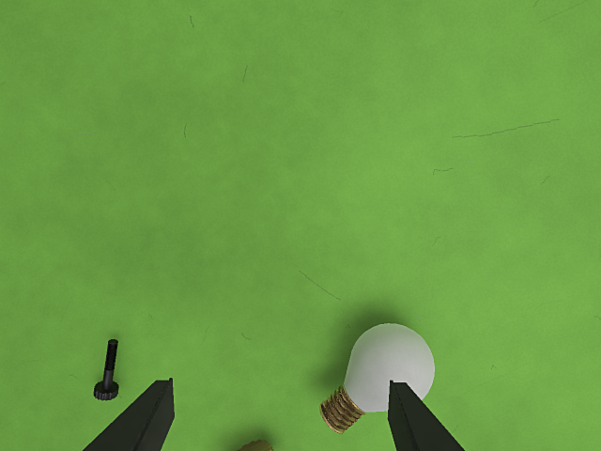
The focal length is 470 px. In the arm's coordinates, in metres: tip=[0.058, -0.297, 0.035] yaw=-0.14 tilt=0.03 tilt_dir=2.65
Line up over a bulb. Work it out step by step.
Bulb: at (375, 372)
Spot straight below the gripper: (290, 321)
Offset right in the picture ≈ 0.031 m
Offset up in the picture ≈ -0.006 m
Picture right, in the arm's axes = (cos(yaw), sin(yaw)) = (cos(-0.14), sin(-0.14)) = (0.990, -0.140)
Picture up, in the arm's axes = (-sin(yaw), cos(yaw)) = (0.140, 0.990)
Move = offset right × picture right + offset up × picture up = 0.031 × (0.990, -0.140) + (-0.006) × (0.140, 0.990) = (0.030, -0.010) m
Goal = tip + move = (0.058, -0.297) + (0.030, -0.010) = (0.088, -0.307) m
Distance to move = √(0.030² + (-0.010)²) = 0.032 m
Already lined up (within 0.02 m)? 0.032 ≥ 0.02, so no
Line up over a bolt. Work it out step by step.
Bolt: at (107, 382)
Spot straight below the gripper: (290, 321)
Offset right in the picture ≈ -0.074 m
Offset up in the picture ≈ -0.027 m
Picture right, in the arm's axes = (cos(yaw), sin(yaw)) = (cos(-0.14), sin(-0.14)) = (0.990, -0.140)
Picture up, in the arm's axes = (-sin(yaw), cos(yaw)) = (0.140, 0.990)
Move = offset right × picture right + offset up × picture up = -0.074 × (0.990, -0.140) + (-0.027) × (0.140, 0.990) = (-0.077, -0.016) m
Goal = tip + move = (0.058, -0.297) + (-0.077, -0.016) = (-0.019, -0.313) m
Distance to move = √((-0.077)² + (-0.016)²) = 0.079 m
Already lined up (within 0.02 m)? 0.079 ≥ 0.02, so no
